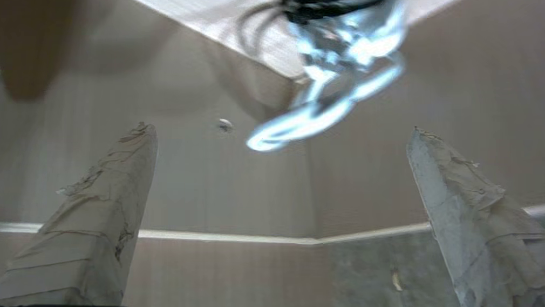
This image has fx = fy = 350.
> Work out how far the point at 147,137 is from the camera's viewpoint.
10.4 centimeters
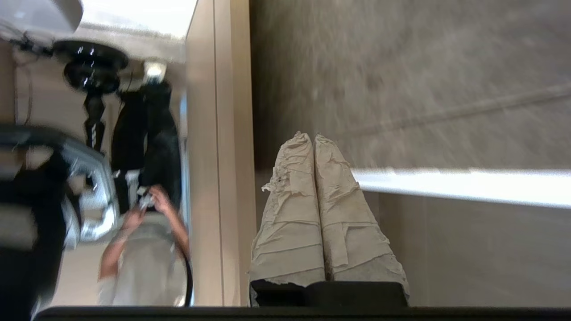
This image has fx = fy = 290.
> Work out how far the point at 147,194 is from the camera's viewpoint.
114.1 centimeters
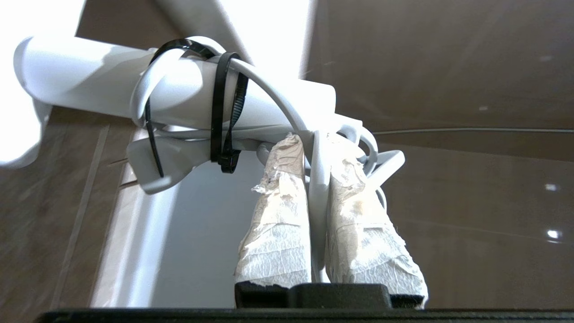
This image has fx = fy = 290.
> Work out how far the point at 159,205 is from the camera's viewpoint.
49.5 centimeters
